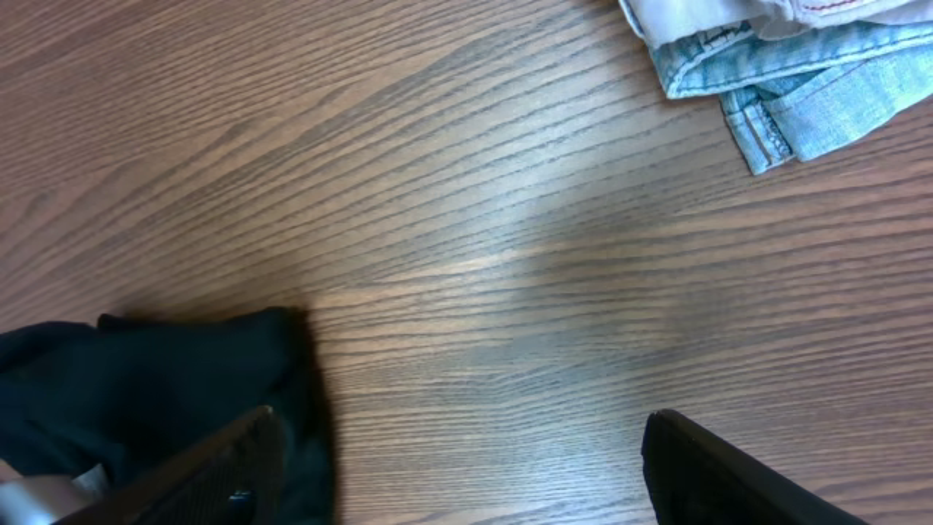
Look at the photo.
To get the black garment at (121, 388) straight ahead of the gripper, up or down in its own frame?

down

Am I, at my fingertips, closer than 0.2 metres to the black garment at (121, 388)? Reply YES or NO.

NO

